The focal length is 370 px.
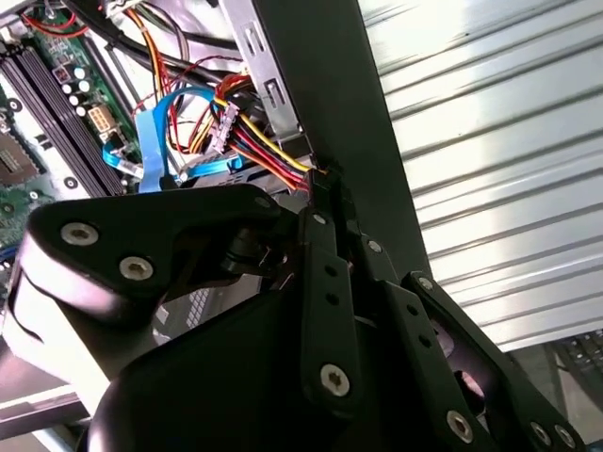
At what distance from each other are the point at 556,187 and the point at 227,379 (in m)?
0.404

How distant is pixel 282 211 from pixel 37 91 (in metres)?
0.293

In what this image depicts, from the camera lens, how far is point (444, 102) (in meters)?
0.323

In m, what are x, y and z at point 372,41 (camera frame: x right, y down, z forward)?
(0.058, -0.147, 0.299)

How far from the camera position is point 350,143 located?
0.529ft

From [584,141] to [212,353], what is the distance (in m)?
0.401

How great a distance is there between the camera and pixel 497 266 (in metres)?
0.413

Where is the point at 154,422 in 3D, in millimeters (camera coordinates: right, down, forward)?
(-21, 28, 53)

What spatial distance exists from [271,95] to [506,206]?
1.022 ft

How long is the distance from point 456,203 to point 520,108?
0.333 ft

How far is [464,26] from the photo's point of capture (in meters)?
0.293

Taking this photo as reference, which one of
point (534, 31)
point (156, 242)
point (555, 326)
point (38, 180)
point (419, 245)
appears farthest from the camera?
point (555, 326)

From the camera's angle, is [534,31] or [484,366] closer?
[484,366]

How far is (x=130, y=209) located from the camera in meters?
0.082

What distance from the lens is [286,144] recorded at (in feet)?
0.547

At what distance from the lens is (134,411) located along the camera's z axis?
53 mm

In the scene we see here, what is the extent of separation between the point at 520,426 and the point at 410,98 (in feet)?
0.953

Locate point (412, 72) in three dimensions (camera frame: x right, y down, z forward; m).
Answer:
(0.094, -0.127, 0.311)

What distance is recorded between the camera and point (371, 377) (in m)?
0.078

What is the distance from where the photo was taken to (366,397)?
0.073 metres

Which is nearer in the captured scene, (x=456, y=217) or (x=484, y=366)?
(x=484, y=366)

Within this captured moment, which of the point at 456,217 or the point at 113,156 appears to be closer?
the point at 113,156

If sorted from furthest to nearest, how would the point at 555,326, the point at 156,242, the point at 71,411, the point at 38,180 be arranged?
the point at 555,326 → the point at 38,180 → the point at 71,411 → the point at 156,242
